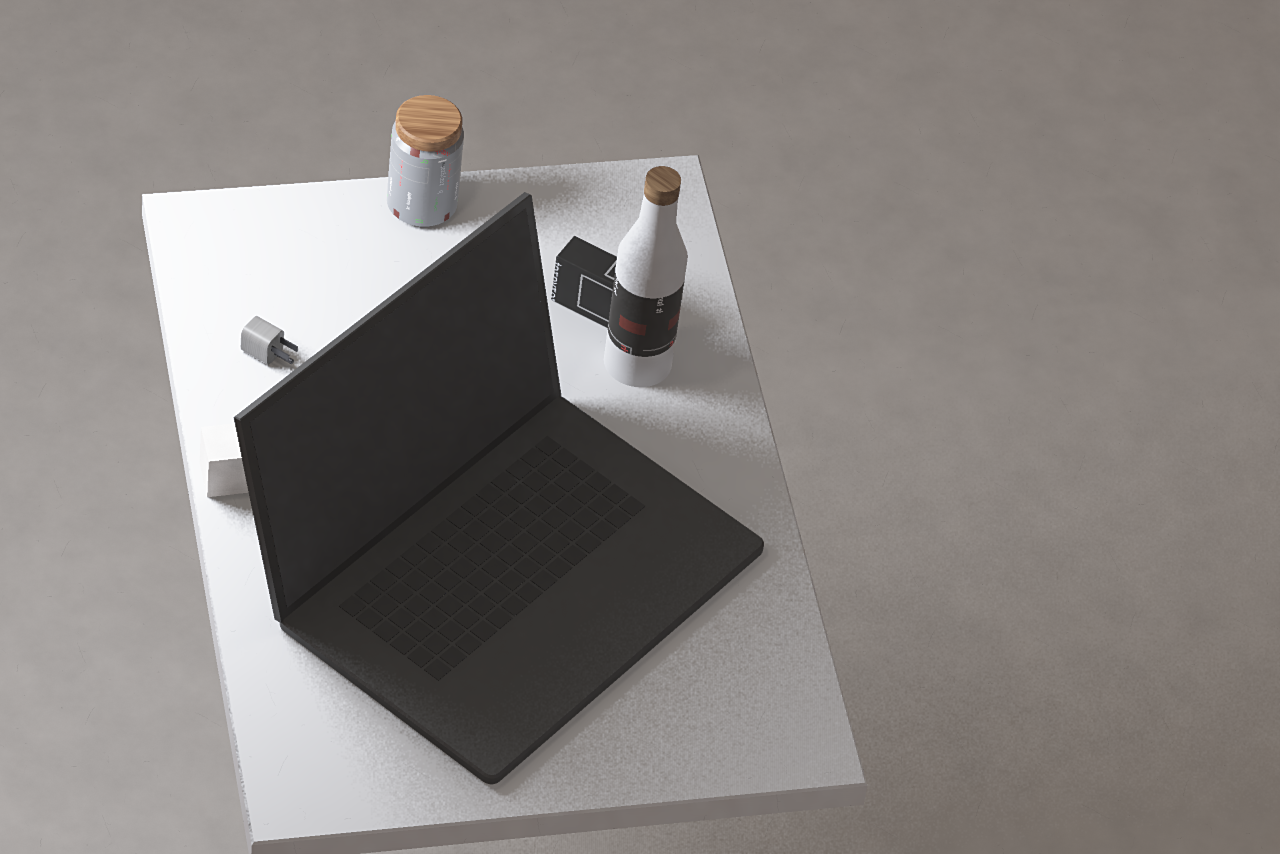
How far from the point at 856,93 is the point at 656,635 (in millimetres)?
1867

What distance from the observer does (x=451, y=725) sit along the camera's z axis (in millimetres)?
4033

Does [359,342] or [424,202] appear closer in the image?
[359,342]

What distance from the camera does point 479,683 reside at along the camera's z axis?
406.4 centimetres

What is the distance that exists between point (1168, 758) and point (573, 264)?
48.56 inches

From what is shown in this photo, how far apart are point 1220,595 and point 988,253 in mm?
543

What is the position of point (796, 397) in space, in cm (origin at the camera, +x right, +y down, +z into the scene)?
(17.5, -3.3, 555.1)

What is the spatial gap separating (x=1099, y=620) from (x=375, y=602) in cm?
146.2

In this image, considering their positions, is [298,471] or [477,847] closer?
[298,471]

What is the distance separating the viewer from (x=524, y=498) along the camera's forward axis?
4.197 metres

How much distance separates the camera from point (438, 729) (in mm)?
4029

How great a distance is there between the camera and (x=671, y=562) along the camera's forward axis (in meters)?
4.168

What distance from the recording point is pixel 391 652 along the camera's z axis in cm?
407.7

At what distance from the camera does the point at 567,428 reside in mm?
4255

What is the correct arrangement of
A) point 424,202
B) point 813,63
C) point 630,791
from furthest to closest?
point 813,63 > point 424,202 > point 630,791

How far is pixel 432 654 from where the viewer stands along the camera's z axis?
160.61 inches

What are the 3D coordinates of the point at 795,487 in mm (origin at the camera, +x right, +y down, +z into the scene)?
(171, 67, 5464)
